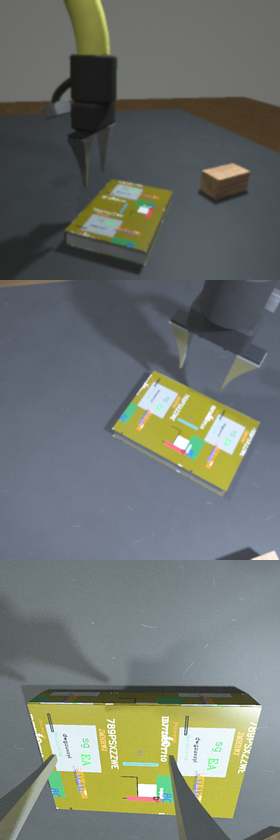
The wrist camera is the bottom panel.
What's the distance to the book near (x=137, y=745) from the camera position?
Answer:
0.176 m.
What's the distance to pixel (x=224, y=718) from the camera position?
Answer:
0.158 m.
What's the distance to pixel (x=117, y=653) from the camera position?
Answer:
0.168 m.
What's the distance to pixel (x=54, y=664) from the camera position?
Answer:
0.176 m.
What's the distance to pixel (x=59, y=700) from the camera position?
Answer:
0.168 m.
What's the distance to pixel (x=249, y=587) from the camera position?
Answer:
0.142 m.
